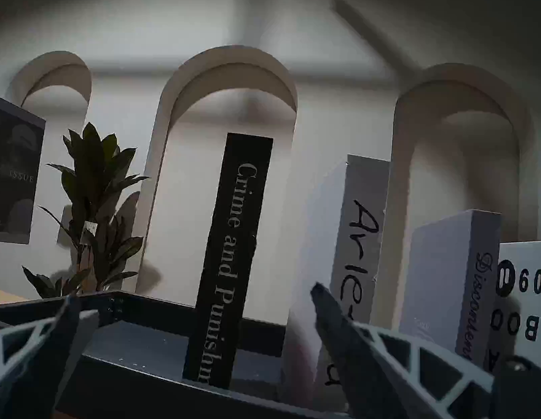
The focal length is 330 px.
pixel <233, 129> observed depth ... 2.0m.
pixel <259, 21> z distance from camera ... 1.9m.
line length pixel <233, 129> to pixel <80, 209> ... 1.0m.
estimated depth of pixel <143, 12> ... 2.0m.
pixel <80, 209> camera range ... 1.5m.
